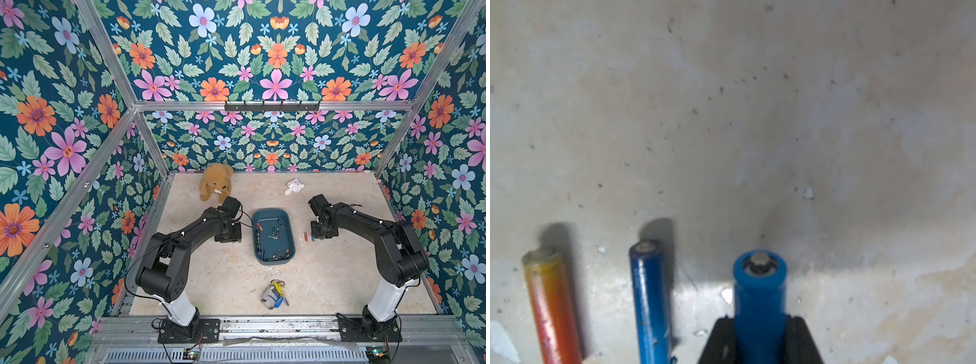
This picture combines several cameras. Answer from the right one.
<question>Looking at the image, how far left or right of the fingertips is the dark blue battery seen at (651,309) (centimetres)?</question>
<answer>About 3 centimetres left.</answer>
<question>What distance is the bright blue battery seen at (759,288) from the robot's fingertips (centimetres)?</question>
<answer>Estimated at 3 centimetres.</answer>
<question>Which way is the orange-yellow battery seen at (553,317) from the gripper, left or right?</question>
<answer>Should be left.</answer>
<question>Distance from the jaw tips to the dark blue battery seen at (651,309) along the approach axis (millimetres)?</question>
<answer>About 6 millimetres.</answer>
